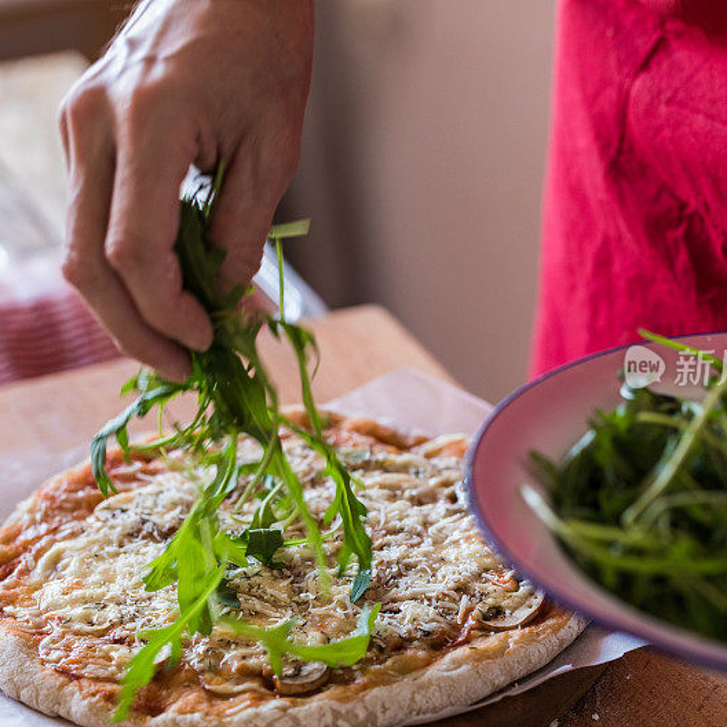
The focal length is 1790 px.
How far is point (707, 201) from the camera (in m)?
0.897
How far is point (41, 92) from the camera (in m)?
1.566
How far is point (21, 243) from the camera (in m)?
1.361
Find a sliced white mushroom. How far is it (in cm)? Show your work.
Position in the image: (510, 609)
Opposite edges: (478, 621), (543, 596)
Span in the image = √((543 − 478)² + (621 − 596)²) = 70 px
Actual span ≈ 3.2 cm
Distance = focal length × actual span ÷ span in the image = 1790 × 3.2 ÷ 70 = 81.8 cm
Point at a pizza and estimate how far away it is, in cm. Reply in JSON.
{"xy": [229, 679], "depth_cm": 78.6}
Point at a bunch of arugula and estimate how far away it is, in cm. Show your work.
Position in the image: (255, 482)
Opposite edges: (218, 172), (276, 672)
Span in the image = √((276 − 218)² + (672 − 172)²) = 503 px
Actual span ≈ 22.4 cm
Distance = focal length × actual span ÷ span in the image = 1790 × 22.4 ÷ 503 = 79.7 cm
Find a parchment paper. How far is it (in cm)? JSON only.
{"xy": [25, 474], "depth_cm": 97.2}
